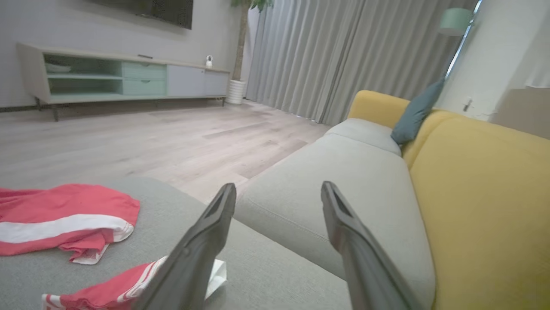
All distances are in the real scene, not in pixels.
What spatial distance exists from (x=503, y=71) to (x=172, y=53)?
3.07 m

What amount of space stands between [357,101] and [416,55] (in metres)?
1.22

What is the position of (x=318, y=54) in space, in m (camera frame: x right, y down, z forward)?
(0.689, -1.885, 3.355)

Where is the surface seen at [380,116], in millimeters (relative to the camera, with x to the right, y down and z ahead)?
(1216, -652, 2446)

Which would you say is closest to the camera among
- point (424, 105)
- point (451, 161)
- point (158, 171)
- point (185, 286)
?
point (185, 286)

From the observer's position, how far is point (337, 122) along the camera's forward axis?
3517mm

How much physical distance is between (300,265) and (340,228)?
1.117 feet

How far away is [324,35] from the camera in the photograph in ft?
10.67

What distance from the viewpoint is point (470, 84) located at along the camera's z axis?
1.78 metres

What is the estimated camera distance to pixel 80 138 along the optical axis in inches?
54.30

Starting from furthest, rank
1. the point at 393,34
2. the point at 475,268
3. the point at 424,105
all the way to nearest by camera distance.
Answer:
the point at 393,34
the point at 424,105
the point at 475,268

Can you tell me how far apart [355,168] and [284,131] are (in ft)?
5.82

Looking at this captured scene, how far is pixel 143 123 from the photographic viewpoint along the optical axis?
1855mm

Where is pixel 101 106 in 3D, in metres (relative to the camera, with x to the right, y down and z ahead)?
(-1.693, -0.636, 2.002)

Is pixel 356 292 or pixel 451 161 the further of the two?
pixel 451 161

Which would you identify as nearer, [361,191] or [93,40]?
[361,191]

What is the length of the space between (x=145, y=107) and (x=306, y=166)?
7.300 ft

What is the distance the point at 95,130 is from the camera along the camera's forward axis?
153.1 cm

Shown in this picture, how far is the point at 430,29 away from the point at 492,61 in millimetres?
1655

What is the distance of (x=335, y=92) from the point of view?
3419 millimetres

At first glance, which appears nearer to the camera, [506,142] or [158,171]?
[506,142]

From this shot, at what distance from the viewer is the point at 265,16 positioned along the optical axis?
3.55 meters

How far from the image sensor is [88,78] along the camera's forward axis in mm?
1568
